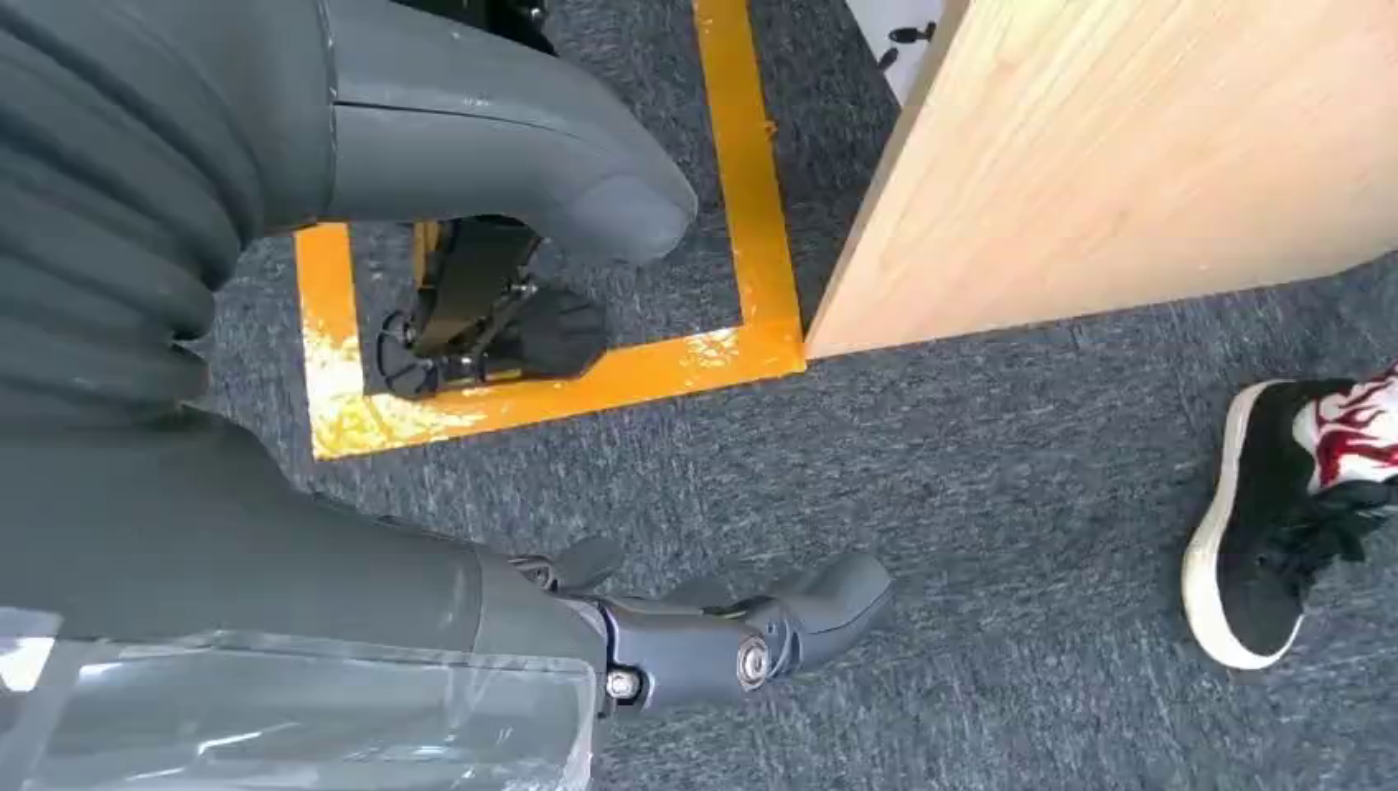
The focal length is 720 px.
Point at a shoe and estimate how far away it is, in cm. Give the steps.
Pixel: (1286, 526)
Edge pixels: (1248, 670), (1338, 378)
Size in the image = √((1338 - 1248)² + (670 - 378)²) = 306 px
True size ≈ 28.0 cm
Depth = focal length · true size / size in the image = 720 · 28.0 / 306 = 65.9 cm
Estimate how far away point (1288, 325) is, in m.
0.758
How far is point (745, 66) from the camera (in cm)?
82.7
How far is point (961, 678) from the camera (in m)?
0.702
